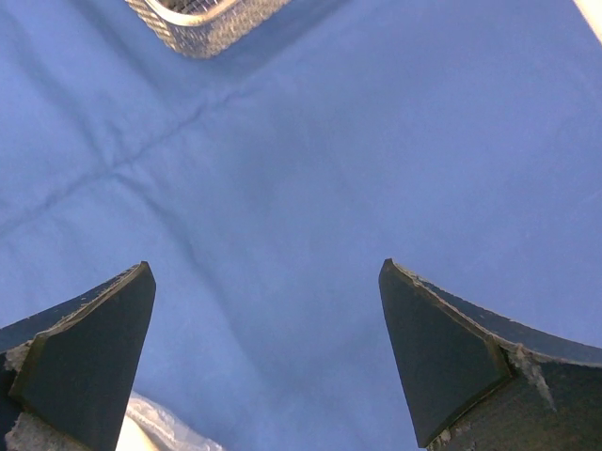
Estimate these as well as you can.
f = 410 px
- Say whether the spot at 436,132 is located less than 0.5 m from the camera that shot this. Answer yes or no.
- Yes.
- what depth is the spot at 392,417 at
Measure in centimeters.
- 30.2 cm.
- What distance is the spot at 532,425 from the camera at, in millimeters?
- 67 mm.
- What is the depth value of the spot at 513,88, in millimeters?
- 354 mm.
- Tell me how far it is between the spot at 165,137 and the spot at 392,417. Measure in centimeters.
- 26.3 cm.
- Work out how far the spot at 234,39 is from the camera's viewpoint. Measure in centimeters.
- 29.8 cm.
